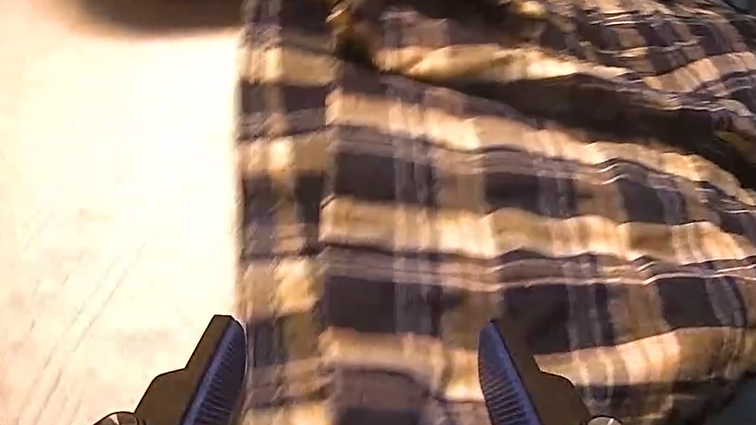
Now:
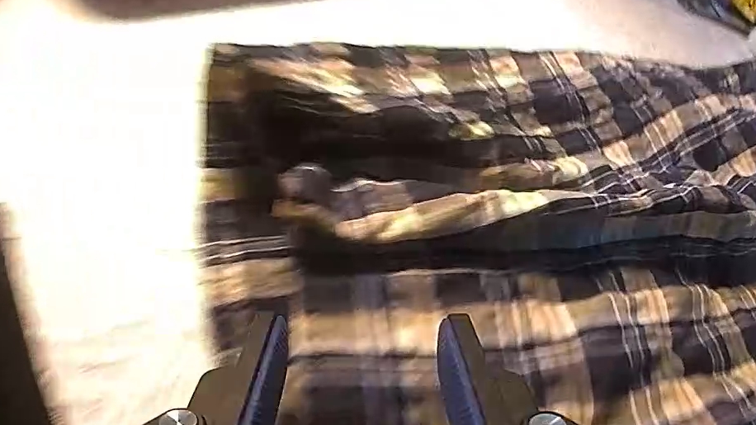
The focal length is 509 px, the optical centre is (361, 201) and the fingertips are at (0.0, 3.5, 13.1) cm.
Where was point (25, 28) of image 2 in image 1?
[7, 39]
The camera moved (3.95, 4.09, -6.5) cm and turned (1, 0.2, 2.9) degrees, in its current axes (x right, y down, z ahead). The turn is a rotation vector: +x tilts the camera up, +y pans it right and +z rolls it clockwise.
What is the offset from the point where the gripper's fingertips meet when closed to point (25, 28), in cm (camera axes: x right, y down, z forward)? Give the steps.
Same point in image 1: (7, 39)
Lens distortion: too large to triangulate
Depth ≈ 23.6 cm
Right of the camera ≈ -19.6 cm
Down from the camera ≈ -10.0 cm
From the fingertips = (right, down, depth) − fingertips = (-19.6, -10.0, 23.6) − (0.0, 3.5, 13.1) = (-19.6, -13.5, 10.5) cm
Would closing now pinch that exact spot? no
